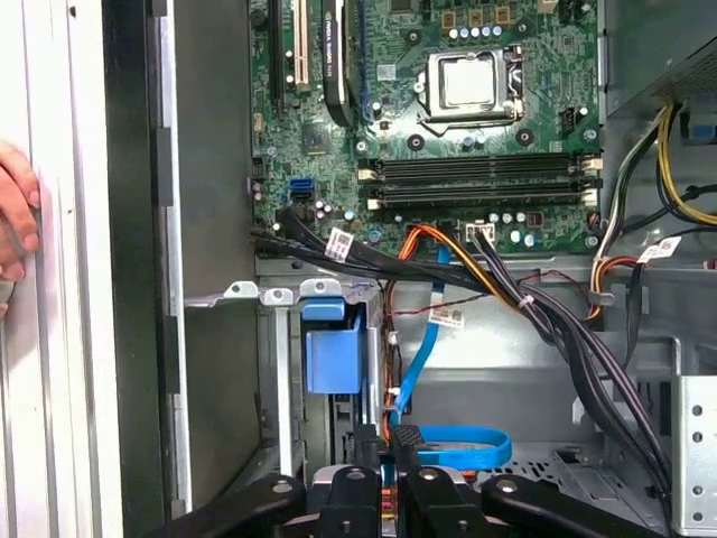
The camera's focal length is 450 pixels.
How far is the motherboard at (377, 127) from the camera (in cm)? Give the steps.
True size: about 24.4 cm
Endpoints: (252, 127), (598, 127)
Size in the image = 598 - 252 = 346 px
Depth = focal length * true size / size in the image = 450 * 24.4 / 346 = 31.7 cm
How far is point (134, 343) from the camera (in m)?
0.176
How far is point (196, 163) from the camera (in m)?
0.236
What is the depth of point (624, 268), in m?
0.267
